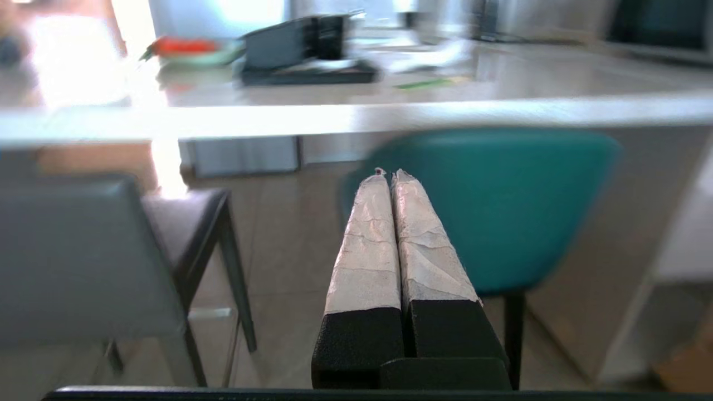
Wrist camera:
[request] distance from camera to the surface at (39, 208)?
[reply] Approximately 41.7cm.
[request] From this vantage point, how far off is the surface at (95, 60)?
[reply] 48.2cm from the camera.
[request] From this vantage point, how far off is the surface at (690, 21)?
[reply] Around 85.3cm.
[request] Please tell me the depth of the surface at (217, 126) as seen from the camera.
[reply] 47.7cm or so.
[request] Which is closer to where the photo was taken from, the surface at (94, 154) or the surface at (585, 353)?
[reply] The surface at (585, 353) is nearer.
